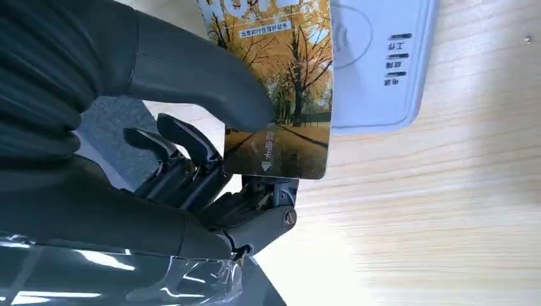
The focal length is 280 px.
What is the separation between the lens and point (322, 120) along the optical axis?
11.4cm

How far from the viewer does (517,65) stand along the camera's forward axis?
13.8 centimetres

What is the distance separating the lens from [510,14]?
125 millimetres

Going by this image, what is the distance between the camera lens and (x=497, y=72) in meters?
0.14

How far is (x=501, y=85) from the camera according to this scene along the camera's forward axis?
14.6 centimetres
